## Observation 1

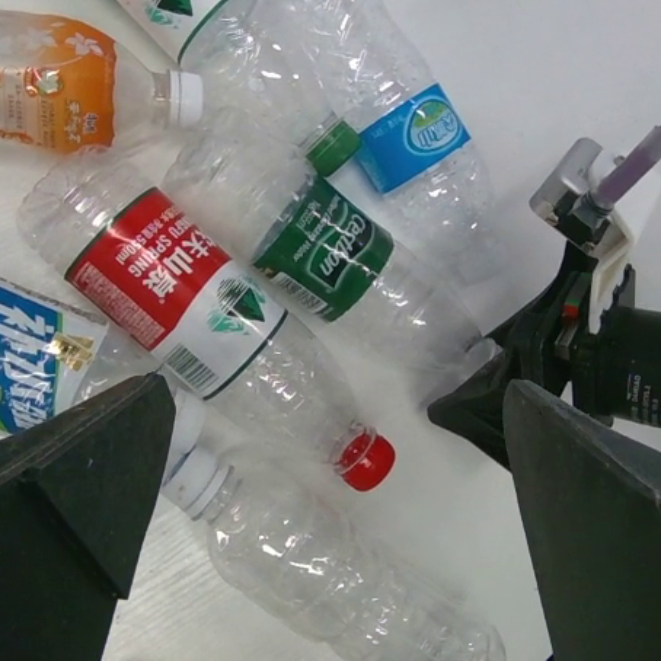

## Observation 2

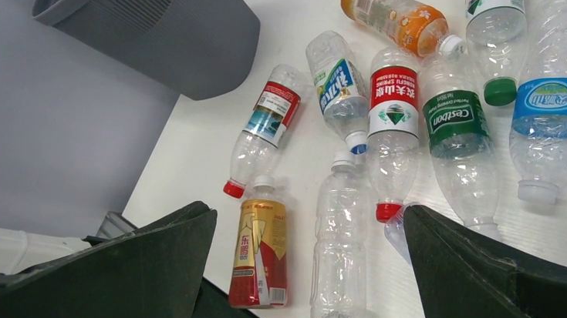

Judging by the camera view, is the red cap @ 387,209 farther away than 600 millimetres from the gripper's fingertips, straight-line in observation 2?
No.
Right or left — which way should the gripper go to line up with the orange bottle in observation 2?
Right.
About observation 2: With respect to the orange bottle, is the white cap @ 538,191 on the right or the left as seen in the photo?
Right.
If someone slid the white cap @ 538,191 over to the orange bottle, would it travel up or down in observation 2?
Up.
